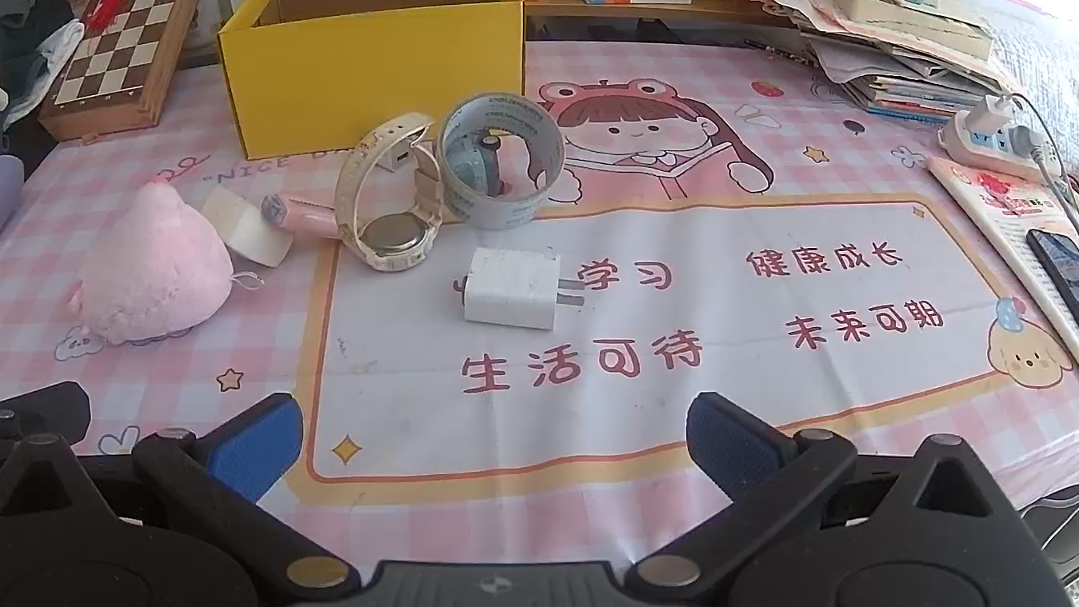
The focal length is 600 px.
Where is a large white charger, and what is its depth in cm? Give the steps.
Position in the image: (513, 289)
Opposite edges: (522, 328), (524, 251)
Apparent span = sqrt((524 - 522)^2 + (328 - 251)^2) = 77 px
True span ≈ 4.4 cm
Distance = focal length * true span / apparent span = 600 * 4.4 / 77 = 34.3 cm
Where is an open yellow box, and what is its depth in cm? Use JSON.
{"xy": [377, 61], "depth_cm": 43.5}
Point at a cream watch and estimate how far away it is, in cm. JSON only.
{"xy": [389, 205], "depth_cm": 42.2}
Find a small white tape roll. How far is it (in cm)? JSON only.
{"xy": [249, 225], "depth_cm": 33.7}
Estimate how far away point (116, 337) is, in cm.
30.1
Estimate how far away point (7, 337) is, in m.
0.32
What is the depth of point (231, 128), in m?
0.52
